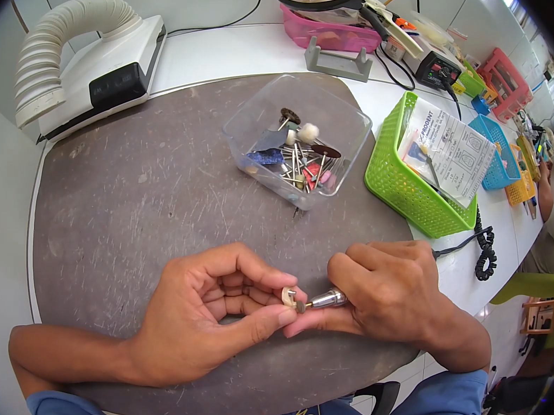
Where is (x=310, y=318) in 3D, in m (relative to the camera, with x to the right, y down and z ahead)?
(0.024, 0.074, 0.131)

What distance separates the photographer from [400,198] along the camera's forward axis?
0.637ft

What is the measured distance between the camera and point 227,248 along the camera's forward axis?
0.424 ft

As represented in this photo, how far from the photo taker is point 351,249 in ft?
0.520

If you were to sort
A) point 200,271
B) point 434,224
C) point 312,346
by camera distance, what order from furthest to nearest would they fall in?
1. point 434,224
2. point 312,346
3. point 200,271

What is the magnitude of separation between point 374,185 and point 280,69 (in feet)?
0.708

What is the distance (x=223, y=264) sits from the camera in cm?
12.5

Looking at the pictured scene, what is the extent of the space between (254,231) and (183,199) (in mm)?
75

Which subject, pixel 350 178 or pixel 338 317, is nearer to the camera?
pixel 338 317

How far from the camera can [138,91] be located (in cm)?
18.6

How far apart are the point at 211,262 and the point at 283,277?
45 mm

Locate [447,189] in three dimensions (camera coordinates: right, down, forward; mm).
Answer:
(190, -22, 183)

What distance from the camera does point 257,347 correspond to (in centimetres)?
15.9

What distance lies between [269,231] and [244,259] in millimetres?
68

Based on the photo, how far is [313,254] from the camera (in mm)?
192

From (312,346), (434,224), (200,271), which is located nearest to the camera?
(200,271)

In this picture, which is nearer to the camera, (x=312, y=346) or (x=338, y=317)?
(x=338, y=317)

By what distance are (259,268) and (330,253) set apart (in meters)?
0.089

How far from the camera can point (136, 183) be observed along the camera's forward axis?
0.628ft

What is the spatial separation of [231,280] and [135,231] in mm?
114

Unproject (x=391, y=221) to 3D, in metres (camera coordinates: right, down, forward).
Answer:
(0.124, 0.014, 0.210)

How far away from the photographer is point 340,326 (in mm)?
136
